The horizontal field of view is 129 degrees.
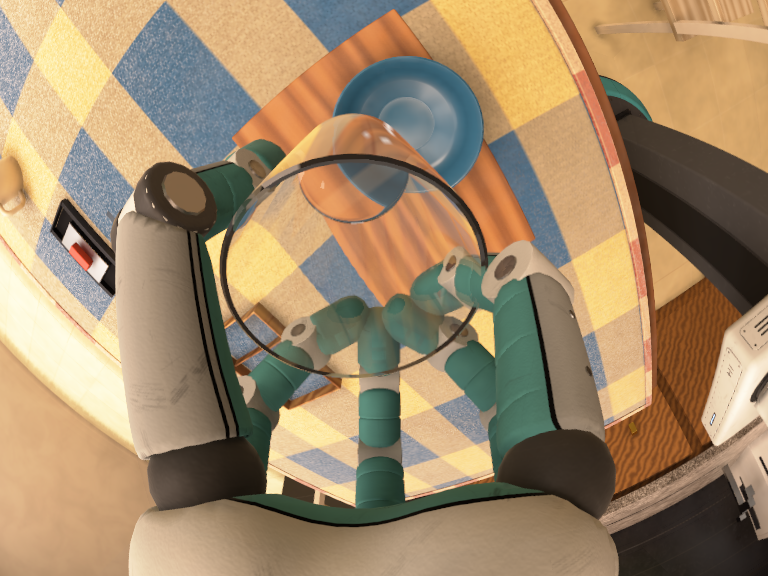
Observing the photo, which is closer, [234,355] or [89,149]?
[89,149]

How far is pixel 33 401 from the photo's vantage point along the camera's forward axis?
1973mm

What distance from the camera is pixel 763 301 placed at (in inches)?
10.38

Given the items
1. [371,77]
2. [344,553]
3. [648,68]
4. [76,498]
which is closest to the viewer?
[344,553]

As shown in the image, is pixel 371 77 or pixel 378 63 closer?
pixel 378 63

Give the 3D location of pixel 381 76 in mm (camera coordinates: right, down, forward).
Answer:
(-3, -213, 298)

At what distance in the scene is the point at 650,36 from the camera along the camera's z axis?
0.74m

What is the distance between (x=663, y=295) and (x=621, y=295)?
4.839 ft

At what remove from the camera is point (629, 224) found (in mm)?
409

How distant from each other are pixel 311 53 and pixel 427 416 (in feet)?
2.18

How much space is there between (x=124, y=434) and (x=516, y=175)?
3.83 m

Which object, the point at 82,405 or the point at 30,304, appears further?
the point at 82,405

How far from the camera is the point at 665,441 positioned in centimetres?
102.2

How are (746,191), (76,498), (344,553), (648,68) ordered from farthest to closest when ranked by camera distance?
(76,498) > (648,68) > (746,191) > (344,553)

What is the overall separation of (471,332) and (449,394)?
0.54 m

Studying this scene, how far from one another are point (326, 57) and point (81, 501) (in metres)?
4.10

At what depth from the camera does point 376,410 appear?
13.0cm

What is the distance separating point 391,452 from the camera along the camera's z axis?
12.6 centimetres

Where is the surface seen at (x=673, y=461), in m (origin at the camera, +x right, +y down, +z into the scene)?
(1.229, 0.737, 0.937)

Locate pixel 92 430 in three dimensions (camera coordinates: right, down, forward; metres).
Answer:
(-3.110, 1.520, 2.458)

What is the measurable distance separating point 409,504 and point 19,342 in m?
3.85

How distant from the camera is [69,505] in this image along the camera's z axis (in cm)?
178.2

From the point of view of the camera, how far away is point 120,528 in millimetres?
2112
